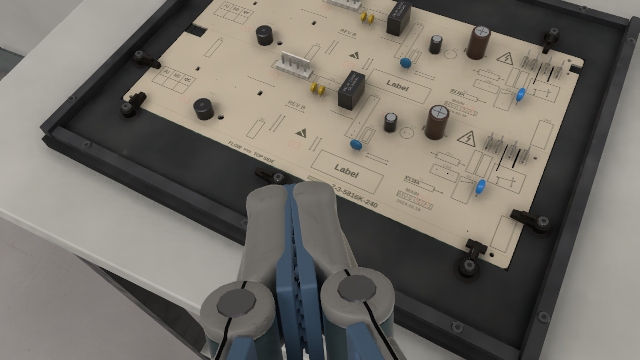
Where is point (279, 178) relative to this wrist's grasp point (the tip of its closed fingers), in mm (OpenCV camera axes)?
(-18, -19, 159)

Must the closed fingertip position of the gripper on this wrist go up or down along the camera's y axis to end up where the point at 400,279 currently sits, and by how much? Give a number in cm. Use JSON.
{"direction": "down", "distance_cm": 3.6}

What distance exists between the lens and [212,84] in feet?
1.136

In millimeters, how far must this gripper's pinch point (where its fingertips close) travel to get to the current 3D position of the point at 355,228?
151

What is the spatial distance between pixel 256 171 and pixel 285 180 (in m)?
0.020

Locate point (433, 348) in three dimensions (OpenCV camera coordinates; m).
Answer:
(0.059, 0.087, 0.257)

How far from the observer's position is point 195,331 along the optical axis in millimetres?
759

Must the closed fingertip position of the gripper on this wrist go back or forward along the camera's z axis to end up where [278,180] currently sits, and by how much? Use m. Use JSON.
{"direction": "forward", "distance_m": 0.159}

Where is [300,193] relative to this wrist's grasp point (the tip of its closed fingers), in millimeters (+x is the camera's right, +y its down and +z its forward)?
(1, -14, -2)

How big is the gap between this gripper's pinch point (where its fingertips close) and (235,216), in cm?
15.6

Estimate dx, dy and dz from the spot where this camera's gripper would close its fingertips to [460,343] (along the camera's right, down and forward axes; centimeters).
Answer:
(7.7, 6.4, 11.3)

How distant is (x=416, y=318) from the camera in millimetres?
255

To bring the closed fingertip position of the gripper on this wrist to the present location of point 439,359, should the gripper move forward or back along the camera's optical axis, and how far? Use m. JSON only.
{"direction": "forward", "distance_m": 0.119}

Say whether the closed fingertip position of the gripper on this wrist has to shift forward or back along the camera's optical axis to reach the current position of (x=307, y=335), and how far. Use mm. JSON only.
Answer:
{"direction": "back", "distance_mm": 25}

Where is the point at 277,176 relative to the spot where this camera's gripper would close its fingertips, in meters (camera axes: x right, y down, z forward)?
(-0.019, -0.020, 0.160)

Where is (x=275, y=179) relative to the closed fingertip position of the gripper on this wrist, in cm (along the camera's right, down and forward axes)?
(-2.0, -1.8, 15.9)

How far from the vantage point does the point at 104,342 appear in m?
1.064

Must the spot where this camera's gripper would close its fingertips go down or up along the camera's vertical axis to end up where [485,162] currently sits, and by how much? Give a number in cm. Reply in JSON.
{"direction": "up", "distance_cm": 2.9}
